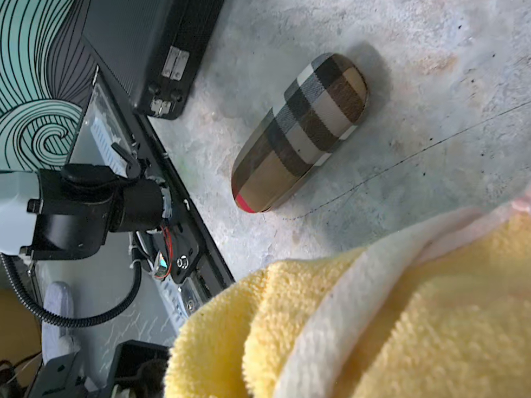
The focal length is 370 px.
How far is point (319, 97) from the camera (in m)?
0.284
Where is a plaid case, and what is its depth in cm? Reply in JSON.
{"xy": [302, 131], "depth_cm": 29.4}
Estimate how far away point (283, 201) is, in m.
0.347
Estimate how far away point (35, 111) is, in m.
0.635
